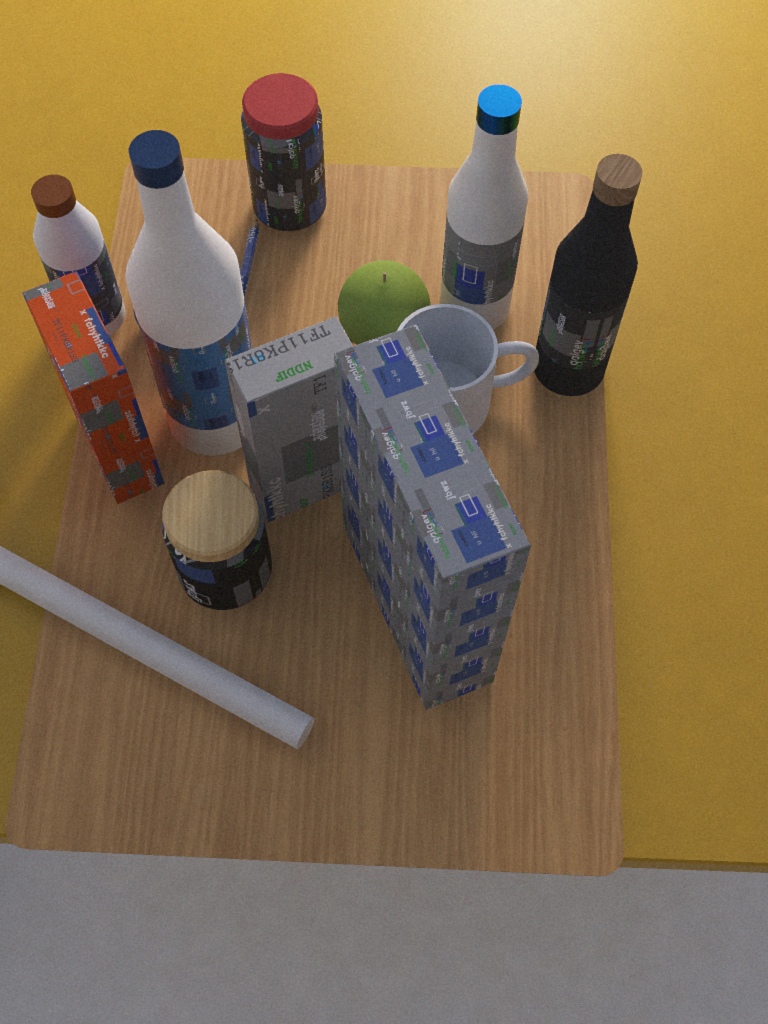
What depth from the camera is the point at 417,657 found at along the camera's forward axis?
0.82 meters

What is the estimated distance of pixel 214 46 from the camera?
1.16 m

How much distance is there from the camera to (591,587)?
91.2cm

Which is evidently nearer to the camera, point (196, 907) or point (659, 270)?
point (659, 270)

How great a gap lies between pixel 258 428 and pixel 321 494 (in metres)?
0.14

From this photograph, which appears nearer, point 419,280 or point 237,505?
point 237,505

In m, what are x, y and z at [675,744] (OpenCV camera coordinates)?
(0.208, 0.166, 0.860)

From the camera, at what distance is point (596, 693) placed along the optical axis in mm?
875

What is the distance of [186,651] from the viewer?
863 mm

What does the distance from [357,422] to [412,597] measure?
0.385 ft

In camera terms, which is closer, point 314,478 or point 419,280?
point 314,478

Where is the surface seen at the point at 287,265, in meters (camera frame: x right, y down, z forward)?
(-0.084, -0.213, 1.044)

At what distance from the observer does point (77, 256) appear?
0.91 m

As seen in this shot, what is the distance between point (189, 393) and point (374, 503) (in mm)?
192

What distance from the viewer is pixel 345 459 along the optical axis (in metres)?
0.81

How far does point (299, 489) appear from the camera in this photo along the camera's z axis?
91.1cm

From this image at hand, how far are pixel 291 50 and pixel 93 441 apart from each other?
0.51 meters
